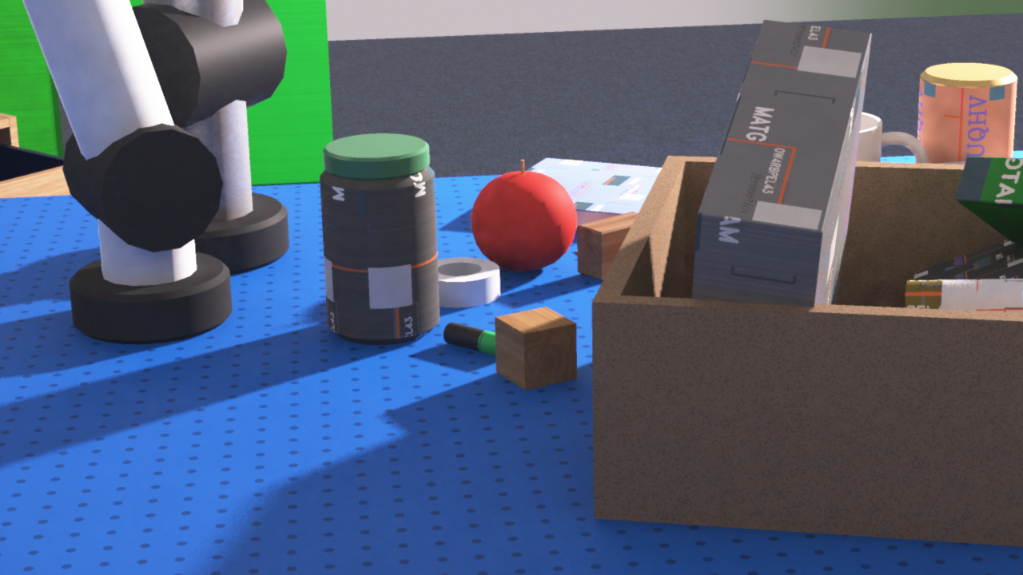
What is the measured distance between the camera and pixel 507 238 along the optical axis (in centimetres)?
142.6

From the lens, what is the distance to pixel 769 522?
1.029 metres

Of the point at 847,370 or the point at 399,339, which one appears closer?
the point at 847,370

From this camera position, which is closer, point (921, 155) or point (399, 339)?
point (399, 339)

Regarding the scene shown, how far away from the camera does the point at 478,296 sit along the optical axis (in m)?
1.387

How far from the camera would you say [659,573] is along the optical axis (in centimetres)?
98.8

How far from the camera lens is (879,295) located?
127.8 centimetres

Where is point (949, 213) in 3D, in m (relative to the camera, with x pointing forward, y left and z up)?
(1.252, -0.275, 0.046)

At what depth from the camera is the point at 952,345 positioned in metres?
0.980

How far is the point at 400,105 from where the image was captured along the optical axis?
4.944 metres

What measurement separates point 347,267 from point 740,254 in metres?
0.380

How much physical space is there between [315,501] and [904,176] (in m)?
0.433

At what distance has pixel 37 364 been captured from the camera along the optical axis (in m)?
1.296

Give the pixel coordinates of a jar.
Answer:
(380,239)

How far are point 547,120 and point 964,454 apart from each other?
3792mm

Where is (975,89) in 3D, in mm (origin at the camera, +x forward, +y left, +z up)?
(1527, -355, 152)

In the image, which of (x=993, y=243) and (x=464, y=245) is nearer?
(x=993, y=243)

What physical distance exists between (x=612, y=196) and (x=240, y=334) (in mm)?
370
